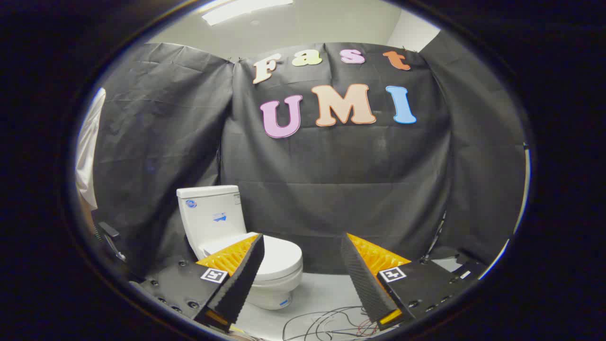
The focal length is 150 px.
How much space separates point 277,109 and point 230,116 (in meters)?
0.377

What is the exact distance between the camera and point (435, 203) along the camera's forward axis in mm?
708

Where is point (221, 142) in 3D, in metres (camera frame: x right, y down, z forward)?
(-0.605, -0.280, 0.961)

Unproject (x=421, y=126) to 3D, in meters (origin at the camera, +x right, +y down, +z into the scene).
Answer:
(0.691, -0.346, 0.700)

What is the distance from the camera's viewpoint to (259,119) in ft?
3.028

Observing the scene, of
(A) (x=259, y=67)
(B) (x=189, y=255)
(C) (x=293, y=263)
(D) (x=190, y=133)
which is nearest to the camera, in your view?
(C) (x=293, y=263)

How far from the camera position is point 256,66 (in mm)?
869

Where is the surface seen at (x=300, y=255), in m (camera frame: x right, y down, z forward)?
(-0.023, 0.343, 0.515)

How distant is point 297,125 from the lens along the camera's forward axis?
0.854m

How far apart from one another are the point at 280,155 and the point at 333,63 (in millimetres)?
807

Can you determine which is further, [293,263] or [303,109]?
[303,109]

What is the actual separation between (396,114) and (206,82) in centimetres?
131.9

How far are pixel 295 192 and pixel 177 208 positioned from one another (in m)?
0.741

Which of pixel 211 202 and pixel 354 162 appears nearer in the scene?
pixel 211 202

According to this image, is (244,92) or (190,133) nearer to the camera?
(190,133)

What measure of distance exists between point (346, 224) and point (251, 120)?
96.6 cm

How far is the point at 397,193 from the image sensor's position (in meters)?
0.774

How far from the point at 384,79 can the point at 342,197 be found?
91.0 centimetres

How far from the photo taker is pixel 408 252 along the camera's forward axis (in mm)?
738

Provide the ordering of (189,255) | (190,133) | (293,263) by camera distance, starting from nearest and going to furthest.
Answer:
1. (293,263)
2. (189,255)
3. (190,133)

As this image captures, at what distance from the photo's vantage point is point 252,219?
964mm

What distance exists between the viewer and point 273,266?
1.406 feet

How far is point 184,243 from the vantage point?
0.577 metres
